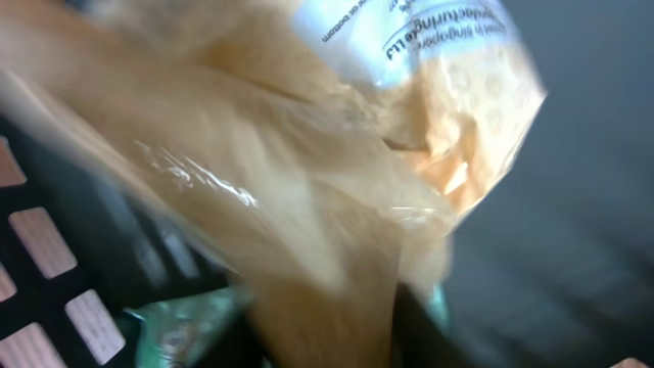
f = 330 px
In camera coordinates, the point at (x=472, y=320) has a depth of 182 mm.
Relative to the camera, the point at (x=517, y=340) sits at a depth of 183 mm.
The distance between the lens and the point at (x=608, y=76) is 175 mm.
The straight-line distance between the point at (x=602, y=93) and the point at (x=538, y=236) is 84 mm.
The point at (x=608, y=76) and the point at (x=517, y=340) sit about 152 mm from each other.
